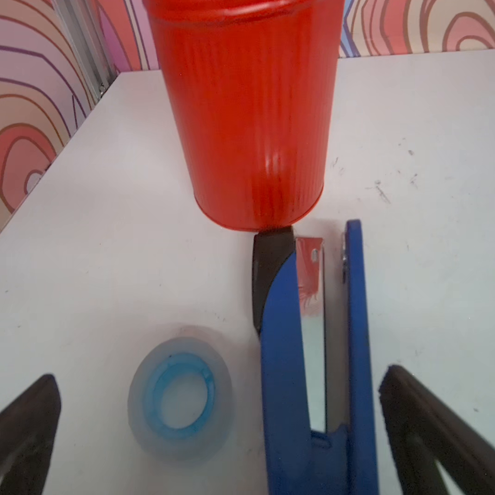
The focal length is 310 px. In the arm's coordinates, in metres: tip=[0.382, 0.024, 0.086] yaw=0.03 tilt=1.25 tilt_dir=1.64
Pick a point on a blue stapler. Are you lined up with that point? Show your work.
Blue stapler: at (283, 375)
Spot straight below the gripper: (227, 444)
Gap right in the picture ≈ 0.029 m
Gap up in the picture ≈ 0.019 m
Picture right, in the arm's axes = (cos(yaw), sin(yaw)) = (cos(0.03), sin(0.03)) = (1.000, 0.030)
Picture up, in the arm's axes = (-sin(yaw), cos(yaw)) = (-0.030, 1.000)
Move = gap right · picture right + gap up · picture up = 0.029 · (1.000, 0.030) + 0.019 · (-0.030, 1.000) = (0.028, 0.020) m
Goal = tip + move = (0.382, 0.024) + (0.028, 0.020) = (0.410, 0.044) m
Length of the move = √(0.028² + 0.020²) = 0.034 m
Lined up (within 0.02 m)? 0.034 ≥ 0.02, so no
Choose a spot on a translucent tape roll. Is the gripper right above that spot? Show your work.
Translucent tape roll: at (181, 400)
Spot straight below the gripper: (227, 444)
Gap right in the picture ≈ -0.022 m
Gap up in the picture ≈ 0.018 m
Picture right, in the arm's axes = (cos(yaw), sin(yaw)) = (cos(0.03), sin(0.03)) = (1.000, 0.030)
Picture up, in the arm's axes = (-sin(yaw), cos(yaw)) = (-0.030, 1.000)
Move = gap right · picture right + gap up · picture up = -0.022 · (1.000, 0.030) + 0.018 · (-0.030, 1.000) = (-0.023, 0.017) m
Goal = tip + move = (0.382, 0.024) + (-0.023, 0.017) = (0.359, 0.041) m
Length of the move = √((-0.023)² + 0.017²) = 0.029 m
Lined up (within 0.02 m)? 0.029 ≥ 0.02, so no
